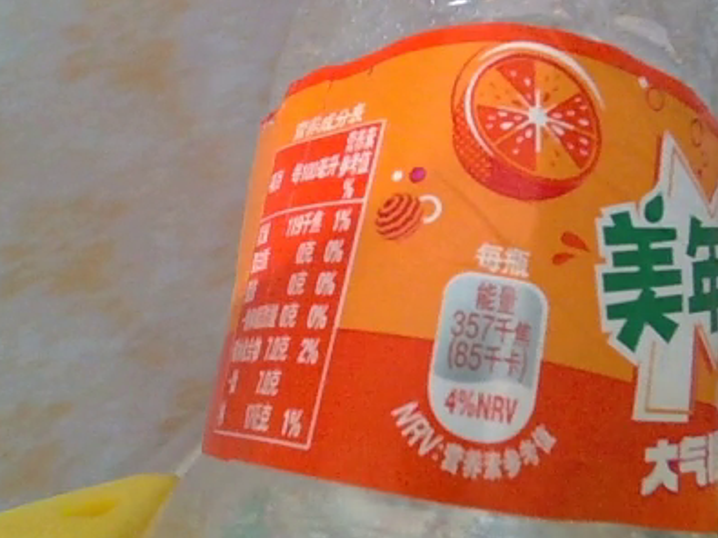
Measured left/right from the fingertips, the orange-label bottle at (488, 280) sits 0.8 centimeters right.
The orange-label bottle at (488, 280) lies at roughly 6.8 centimeters from the camera.
